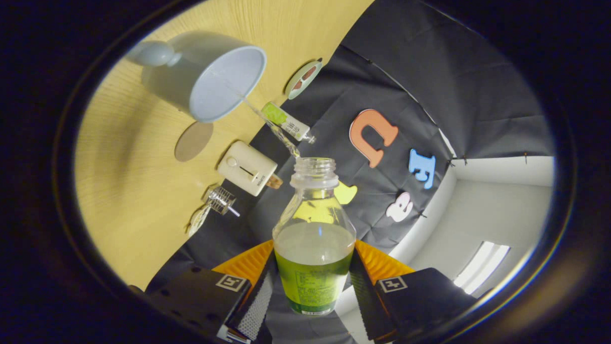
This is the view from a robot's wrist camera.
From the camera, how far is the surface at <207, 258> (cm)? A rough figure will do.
73 cm or so.
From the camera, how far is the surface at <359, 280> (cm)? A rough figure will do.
The depth is 8 cm.
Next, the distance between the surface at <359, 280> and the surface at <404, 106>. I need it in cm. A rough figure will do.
Somewhere around 104 cm.
